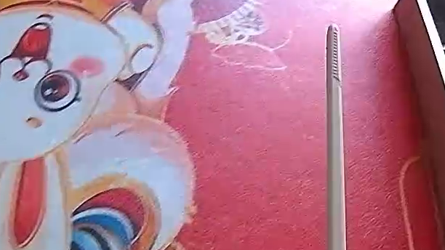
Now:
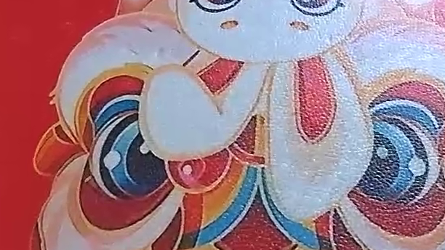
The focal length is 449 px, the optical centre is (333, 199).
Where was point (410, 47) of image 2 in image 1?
[127, 150]
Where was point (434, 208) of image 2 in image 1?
out of view
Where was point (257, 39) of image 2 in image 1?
out of view
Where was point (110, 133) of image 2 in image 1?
out of view
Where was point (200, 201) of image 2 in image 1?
out of view
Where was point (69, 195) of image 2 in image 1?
out of view
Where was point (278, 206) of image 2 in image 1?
out of view
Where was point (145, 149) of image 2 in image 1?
out of view
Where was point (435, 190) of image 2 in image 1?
out of view
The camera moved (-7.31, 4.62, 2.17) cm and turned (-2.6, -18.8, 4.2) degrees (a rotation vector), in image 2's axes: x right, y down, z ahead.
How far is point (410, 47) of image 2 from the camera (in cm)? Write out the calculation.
Same point in image 1: (127, 150)
Lens distortion: too large to triangulate
Depth by eye: about 21.6 cm
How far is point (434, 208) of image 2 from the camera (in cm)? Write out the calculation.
Same point in image 1: out of view, so can't triangulate
Depth by eye: about 18.0 cm
